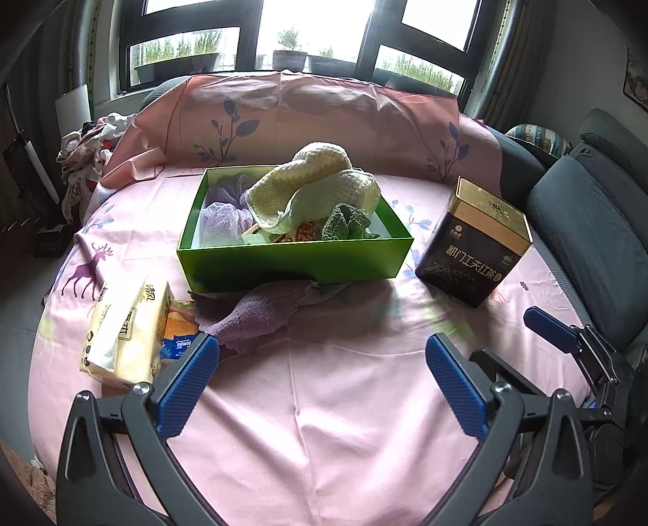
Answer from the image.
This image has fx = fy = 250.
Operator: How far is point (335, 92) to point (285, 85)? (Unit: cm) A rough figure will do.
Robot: Best guess: 13 centimetres.
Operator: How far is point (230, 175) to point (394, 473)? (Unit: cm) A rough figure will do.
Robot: Best guess: 46 centimetres.
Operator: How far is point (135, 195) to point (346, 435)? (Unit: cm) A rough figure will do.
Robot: Best guess: 53 centimetres.
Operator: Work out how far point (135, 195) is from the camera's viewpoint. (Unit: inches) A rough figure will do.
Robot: Maybe 15 inches.
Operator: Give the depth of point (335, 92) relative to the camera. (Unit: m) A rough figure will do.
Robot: It's about 0.51 metres away.
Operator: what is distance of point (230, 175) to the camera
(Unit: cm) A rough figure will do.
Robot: I'd estimate 37 centimetres.
